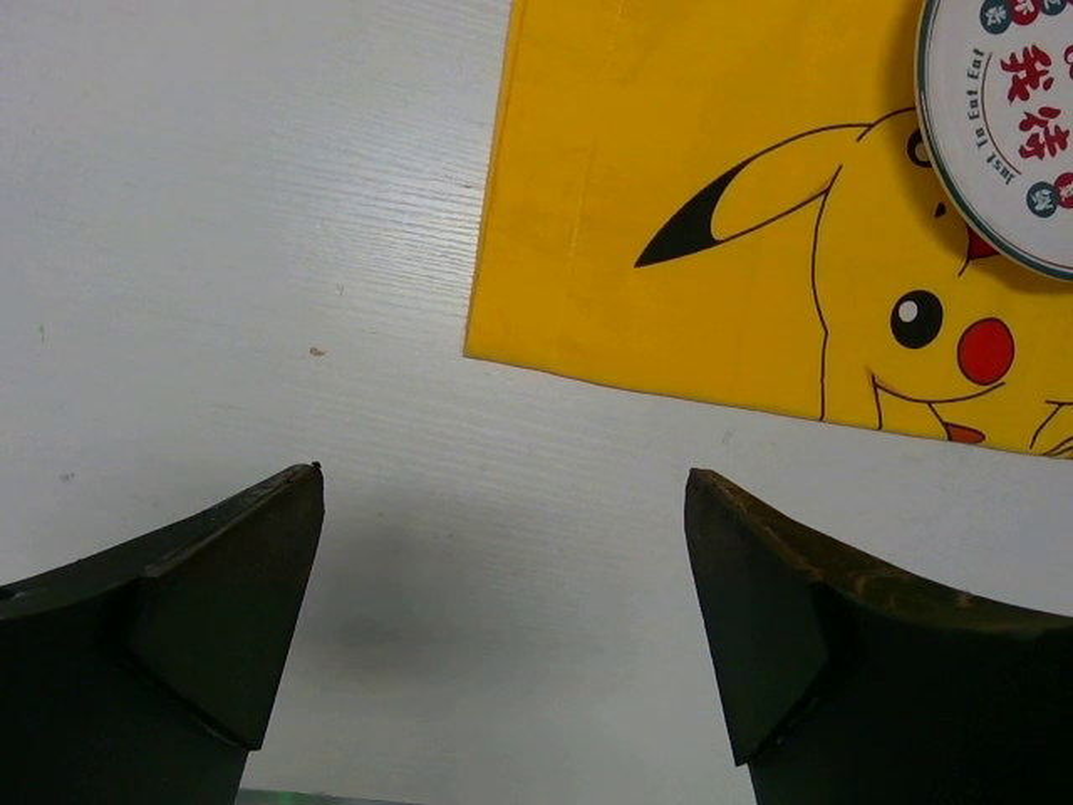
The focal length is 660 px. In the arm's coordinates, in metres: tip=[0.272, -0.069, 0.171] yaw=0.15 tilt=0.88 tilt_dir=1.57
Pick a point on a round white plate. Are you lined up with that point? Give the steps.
Round white plate: at (993, 57)
Spot straight below the gripper: (453, 437)
Gap right in the image ~ 0.268 m
Gap up in the image ~ 0.190 m
Image right, in the arm's axes = (cos(yaw), sin(yaw)) = (cos(0.15), sin(0.15)) = (0.989, 0.149)
Image up, in the arm's axes = (-sin(yaw), cos(yaw)) = (-0.149, 0.989)
Move = gap right * image right + gap up * image up = 0.268 * (0.989, 0.149) + 0.190 * (-0.149, 0.989) = (0.237, 0.228) m
Goal = tip + move = (0.272, -0.069) + (0.237, 0.228) = (0.509, 0.159) m
Distance to move = sqrt(0.237**2 + 0.228**2) = 0.329 m
Lined up (within 0.02 m)? 0.329 >= 0.02, so no
